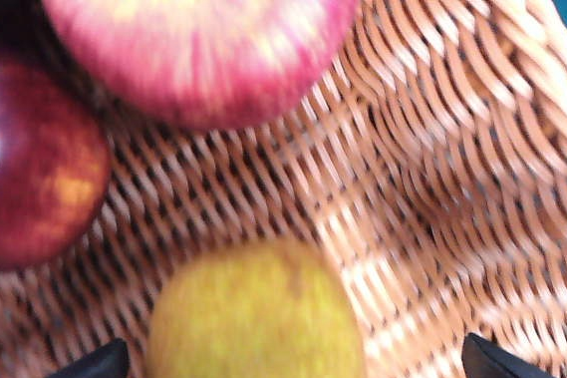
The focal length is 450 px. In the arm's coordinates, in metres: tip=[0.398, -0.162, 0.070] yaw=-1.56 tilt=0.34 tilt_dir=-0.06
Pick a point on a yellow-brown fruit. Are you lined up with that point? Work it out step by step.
Yellow-brown fruit: pixel (257, 360)
Where the gripper would land: (301, 348)
Offset right in the image ~ -0.011 m
Offset up in the image ~ 0.001 m
Image right, in the arm's axes = (cos(yaw), sin(yaw)) = (cos(-1.56), sin(-1.56)) = (0.011, -1.000)
Image up, in the arm's axes = (-sin(yaw), cos(yaw)) = (1.000, 0.011)
Move = offset right * image right + offset up * image up = -0.011 * (0.011, -1.000) + 0.001 * (1.000, 0.011) = (0.001, 0.011) m
Target = tip + move = (0.398, -0.162) + (0.001, 0.011) = (0.399, -0.151) m
Distance to move = sqrt(0.001**2 + 0.011**2) = 0.011 m
Lined up (within 0.02 m)? 0.011 < 0.02, so yes
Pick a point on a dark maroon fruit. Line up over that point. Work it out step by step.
Dark maroon fruit: pixel (26, 170)
Where the gripper would land: (301, 348)
Offset right in the image ~ -0.061 m
Offset up in the image ~ 0.047 m
Image right, in the arm's axes = (cos(yaw), sin(yaw)) = (cos(-1.56), sin(-1.56)) = (0.011, -1.000)
Image up, in the arm's axes = (-sin(yaw), cos(yaw)) = (1.000, 0.011)
Move = offset right * image right + offset up * image up = -0.061 * (0.011, -1.000) + 0.047 * (1.000, 0.011) = (0.046, 0.062) m
Target = tip + move = (0.398, -0.162) + (0.046, 0.062) = (0.444, -0.100) m
Distance to move = sqrt(0.046**2 + 0.062**2) = 0.077 m
Lined up already (within 0.02 m)? 0.077 >= 0.02, so no
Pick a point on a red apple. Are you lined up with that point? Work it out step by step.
Red apple: pixel (201, 51)
Where the gripper would land: (301, 348)
Offset right in the image ~ -0.019 m
Offset up in the image ~ 0.065 m
Image right, in the arm's axes = (cos(yaw), sin(yaw)) = (cos(-1.56), sin(-1.56)) = (0.011, -1.000)
Image up, in the arm's axes = (-sin(yaw), cos(yaw)) = (1.000, 0.011)
Move = offset right * image right + offset up * image up = -0.019 * (0.011, -1.000) + 0.065 * (1.000, 0.011) = (0.065, 0.020) m
Target = tip + move = (0.398, -0.162) + (0.065, 0.020) = (0.463, -0.142) m
Distance to move = sqrt(0.065**2 + 0.020**2) = 0.068 m
Lined up (within 0.02 m)? 0.068 >= 0.02, so no
